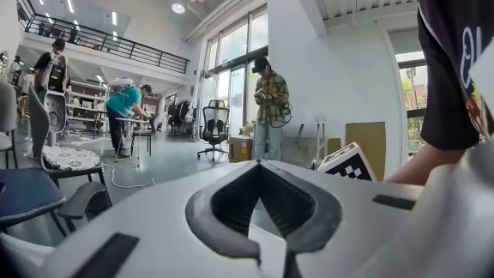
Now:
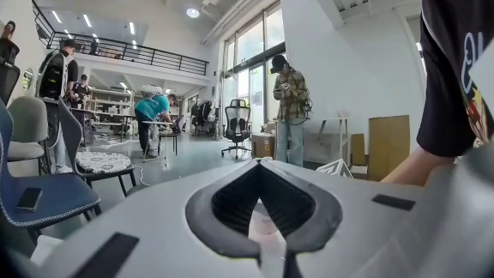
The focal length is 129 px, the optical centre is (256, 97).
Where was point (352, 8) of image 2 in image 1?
[336, 18]
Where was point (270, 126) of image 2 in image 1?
[249, 129]
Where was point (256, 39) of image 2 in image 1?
[240, 40]
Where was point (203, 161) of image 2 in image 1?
[178, 163]
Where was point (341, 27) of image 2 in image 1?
[324, 36]
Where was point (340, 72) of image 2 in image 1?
[319, 78]
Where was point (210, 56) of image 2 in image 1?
[192, 54]
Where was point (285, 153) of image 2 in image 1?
[262, 155]
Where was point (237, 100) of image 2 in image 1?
[216, 101]
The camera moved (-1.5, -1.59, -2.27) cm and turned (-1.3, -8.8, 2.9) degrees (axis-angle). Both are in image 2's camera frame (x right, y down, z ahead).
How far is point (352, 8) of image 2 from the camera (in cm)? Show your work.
Match in image 1: (336, 18)
Lens distortion: too large to triangulate
Depth by eye: about 166.7 cm
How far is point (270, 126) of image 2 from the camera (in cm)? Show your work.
Match in image 1: (249, 129)
Lens distortion: small
With the camera's turn undone = (249, 129) rotated by (1.3, 8.8, -2.9) degrees = (270, 126)
Parallax in x = 270 - 270 = 0 px, too small to triangulate
Depth by eye: about 259.8 cm
